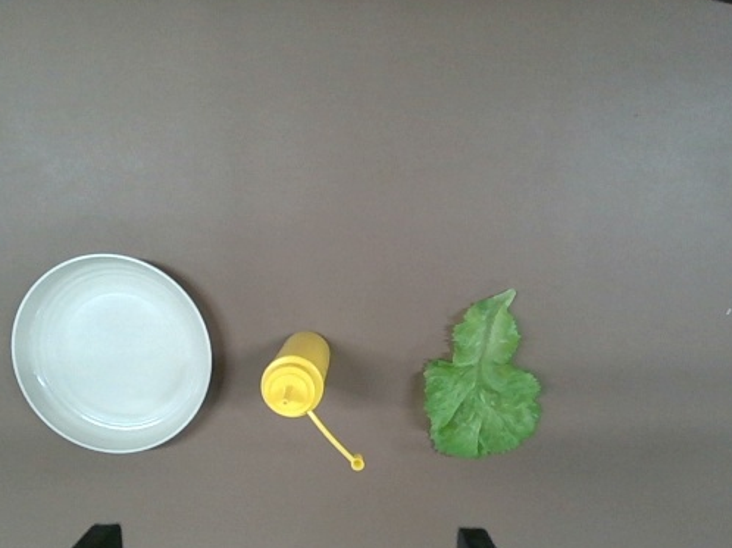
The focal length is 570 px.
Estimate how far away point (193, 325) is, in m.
0.555
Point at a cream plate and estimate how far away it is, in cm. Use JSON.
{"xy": [110, 353], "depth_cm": 57.0}
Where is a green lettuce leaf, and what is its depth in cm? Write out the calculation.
Location: (482, 384)
Edge pixels: (460, 318), (496, 452)
Apparent size = √((496 - 460)² + (452 - 318)²) = 139 px
Real size ≈ 13.9 cm
Distance from the camera = focal length · real size / apparent size = 570 · 13.9 / 139 = 57.0 cm
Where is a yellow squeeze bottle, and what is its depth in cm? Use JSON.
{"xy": [296, 373], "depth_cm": 42.0}
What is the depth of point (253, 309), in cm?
56.3
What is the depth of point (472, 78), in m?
0.519
